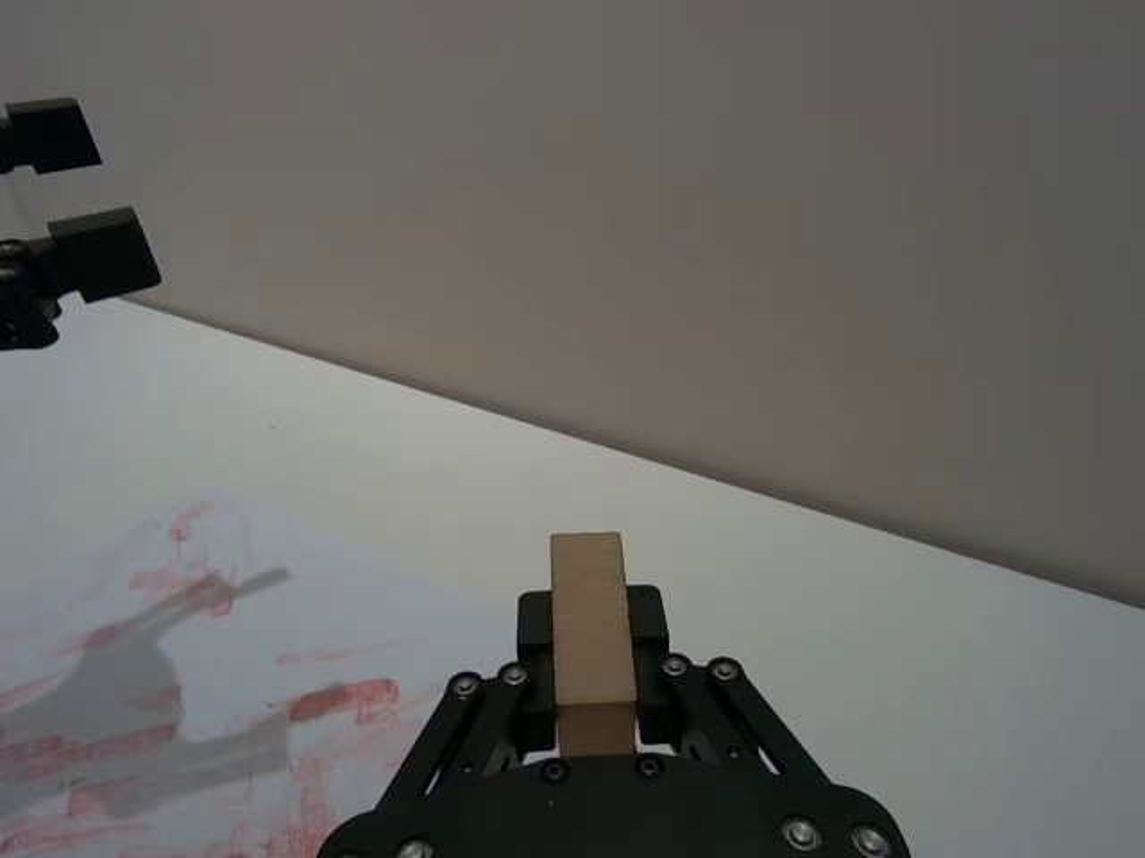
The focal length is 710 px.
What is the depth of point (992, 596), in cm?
33.4
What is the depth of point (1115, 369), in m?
0.314
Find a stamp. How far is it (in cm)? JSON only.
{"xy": [591, 626], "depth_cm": 15.0}
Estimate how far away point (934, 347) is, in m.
0.345
